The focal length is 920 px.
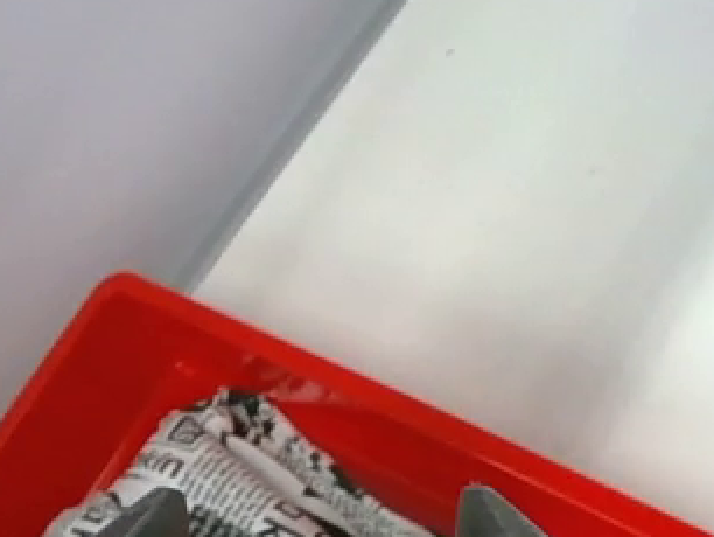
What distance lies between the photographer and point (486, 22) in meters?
0.635

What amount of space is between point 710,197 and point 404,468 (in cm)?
21.9

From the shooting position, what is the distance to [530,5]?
2.055 ft

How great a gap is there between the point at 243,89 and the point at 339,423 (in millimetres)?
302

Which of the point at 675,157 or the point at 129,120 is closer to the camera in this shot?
the point at 675,157

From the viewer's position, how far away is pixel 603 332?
1.558 ft

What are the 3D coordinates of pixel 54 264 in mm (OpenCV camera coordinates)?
(-197, -2, 596)

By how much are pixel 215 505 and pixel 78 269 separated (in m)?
0.230

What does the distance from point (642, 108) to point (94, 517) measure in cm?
38.1

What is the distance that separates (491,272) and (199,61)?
25.5 centimetres

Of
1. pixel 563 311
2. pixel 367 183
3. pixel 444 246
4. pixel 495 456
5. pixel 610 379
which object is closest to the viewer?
pixel 495 456

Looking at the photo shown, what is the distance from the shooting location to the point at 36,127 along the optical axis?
1.830 feet

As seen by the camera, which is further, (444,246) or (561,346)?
(444,246)

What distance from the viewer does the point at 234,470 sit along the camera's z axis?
46.3 centimetres

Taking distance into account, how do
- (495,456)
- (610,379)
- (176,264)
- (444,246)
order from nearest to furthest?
(495,456)
(610,379)
(444,246)
(176,264)

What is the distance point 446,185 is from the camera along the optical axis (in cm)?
57.0

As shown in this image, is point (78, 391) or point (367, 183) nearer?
point (78, 391)

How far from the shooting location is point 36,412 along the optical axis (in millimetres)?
498

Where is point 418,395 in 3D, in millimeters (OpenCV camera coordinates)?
(33, 69, 494)

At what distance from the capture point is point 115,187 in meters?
0.614

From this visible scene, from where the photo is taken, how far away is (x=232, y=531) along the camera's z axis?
43.7 centimetres

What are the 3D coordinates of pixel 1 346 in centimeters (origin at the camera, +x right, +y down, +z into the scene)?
(-23.0, 5.1, 58.4)

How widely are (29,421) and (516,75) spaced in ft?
1.190
